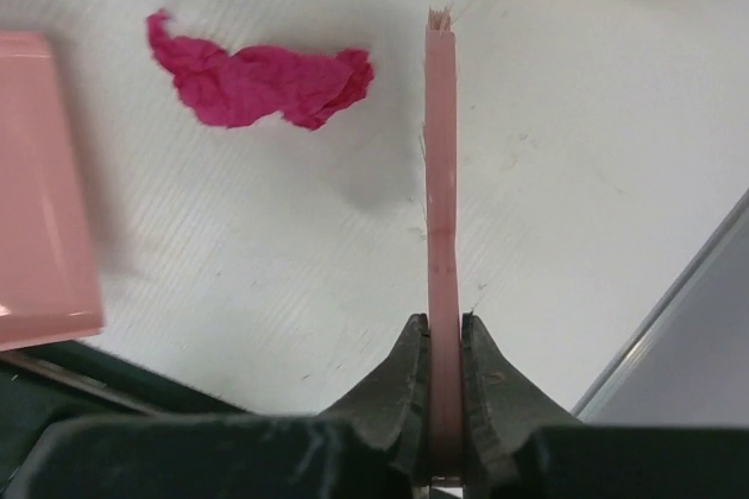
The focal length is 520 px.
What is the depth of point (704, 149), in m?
0.38
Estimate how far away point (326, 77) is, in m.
0.27
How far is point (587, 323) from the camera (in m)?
0.41
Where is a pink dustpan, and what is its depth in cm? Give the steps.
Location: (23, 276)
Opposite edges: (24, 33), (24, 345)
Size in pixels = 345 - 33 = 312 px
Physical size ≈ 15.8 cm
Depth = focal length × physical size / size in pixels = 520 × 15.8 / 312 = 26.3 cm
